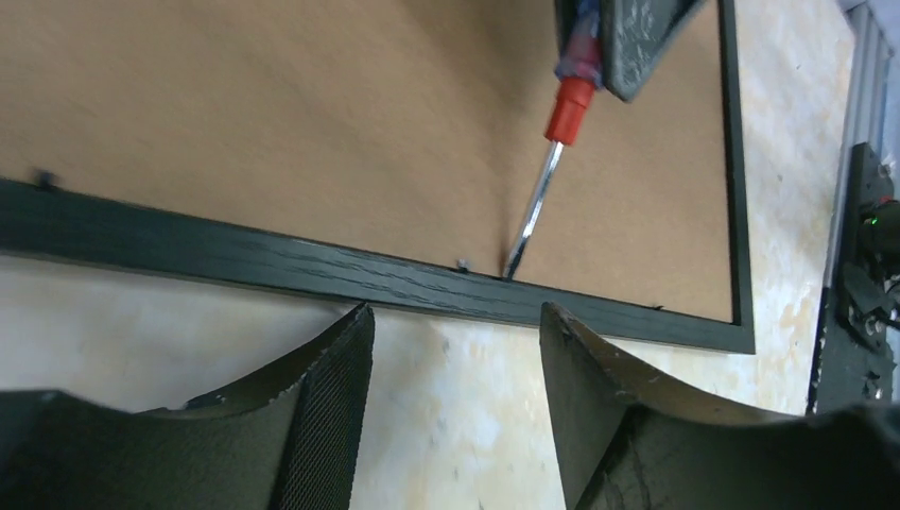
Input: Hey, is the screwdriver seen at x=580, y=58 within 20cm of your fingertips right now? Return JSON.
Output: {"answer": true}
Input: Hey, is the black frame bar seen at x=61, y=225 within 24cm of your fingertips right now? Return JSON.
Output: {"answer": true}
